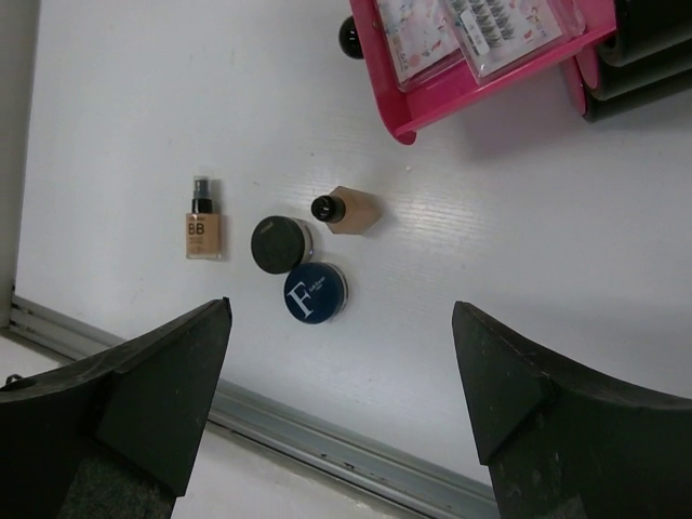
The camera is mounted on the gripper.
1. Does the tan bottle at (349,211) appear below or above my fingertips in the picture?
above
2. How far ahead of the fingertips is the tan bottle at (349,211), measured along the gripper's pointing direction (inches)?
around 7.3in
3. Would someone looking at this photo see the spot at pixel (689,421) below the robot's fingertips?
yes
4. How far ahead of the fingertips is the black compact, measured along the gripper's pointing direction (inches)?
around 8.5in
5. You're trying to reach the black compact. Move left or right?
left
